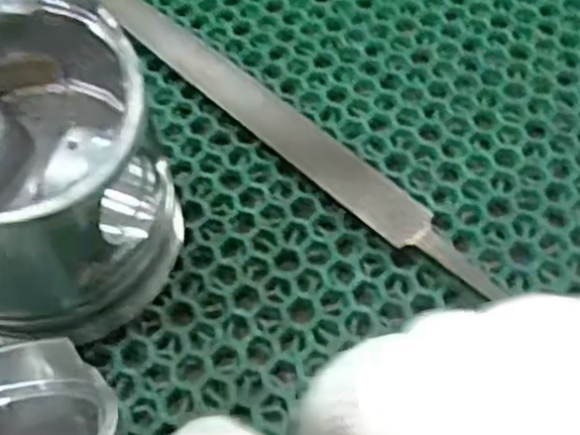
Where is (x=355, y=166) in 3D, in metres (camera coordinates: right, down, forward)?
(0.025, -0.019, 0.290)

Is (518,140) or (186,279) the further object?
(518,140)

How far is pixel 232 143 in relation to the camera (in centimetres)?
30.6

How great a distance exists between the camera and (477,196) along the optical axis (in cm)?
28.8

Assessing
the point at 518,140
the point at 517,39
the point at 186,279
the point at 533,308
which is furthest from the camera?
the point at 517,39

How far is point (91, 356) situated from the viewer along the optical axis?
257 mm

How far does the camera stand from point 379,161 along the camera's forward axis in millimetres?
298

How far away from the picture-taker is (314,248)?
27.8 centimetres

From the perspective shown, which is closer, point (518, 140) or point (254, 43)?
point (518, 140)

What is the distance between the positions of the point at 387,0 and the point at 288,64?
0.060 metres

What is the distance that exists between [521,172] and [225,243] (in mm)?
117

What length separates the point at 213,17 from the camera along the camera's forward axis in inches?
13.75

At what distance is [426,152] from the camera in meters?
0.300

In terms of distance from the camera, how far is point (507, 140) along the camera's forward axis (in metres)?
0.302

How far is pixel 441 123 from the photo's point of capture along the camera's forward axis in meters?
0.308

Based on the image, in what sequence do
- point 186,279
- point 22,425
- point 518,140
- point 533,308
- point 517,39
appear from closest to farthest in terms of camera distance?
point 533,308 → point 22,425 → point 186,279 → point 518,140 → point 517,39

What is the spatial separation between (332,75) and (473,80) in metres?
0.060

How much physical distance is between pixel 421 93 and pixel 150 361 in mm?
156

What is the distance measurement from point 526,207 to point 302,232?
85 millimetres

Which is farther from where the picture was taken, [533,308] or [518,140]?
[518,140]

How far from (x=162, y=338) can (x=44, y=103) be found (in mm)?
96

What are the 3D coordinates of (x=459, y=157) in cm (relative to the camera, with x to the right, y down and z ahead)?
(6.7, -2.4, 29.8)

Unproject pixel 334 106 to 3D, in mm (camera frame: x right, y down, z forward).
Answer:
(19, -46, 314)
